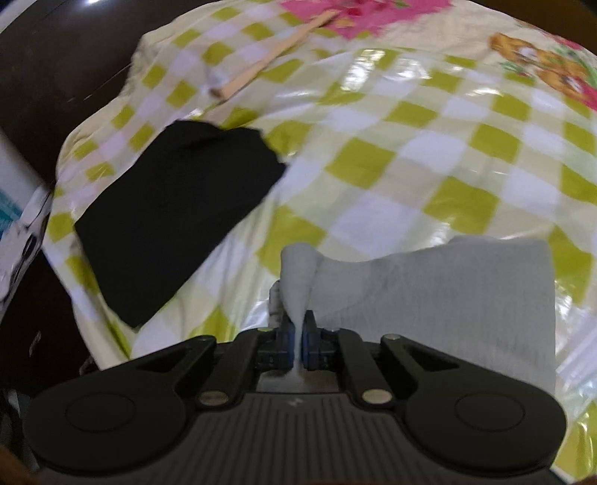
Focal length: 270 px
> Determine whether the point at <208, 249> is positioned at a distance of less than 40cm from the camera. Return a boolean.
true
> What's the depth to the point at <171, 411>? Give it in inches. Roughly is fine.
about 2in
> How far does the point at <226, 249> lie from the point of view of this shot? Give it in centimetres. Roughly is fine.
about 28cm
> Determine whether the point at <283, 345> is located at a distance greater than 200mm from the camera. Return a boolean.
false
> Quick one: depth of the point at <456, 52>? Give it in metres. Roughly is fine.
about 0.37m
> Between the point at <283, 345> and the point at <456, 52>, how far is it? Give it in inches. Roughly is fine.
about 23in
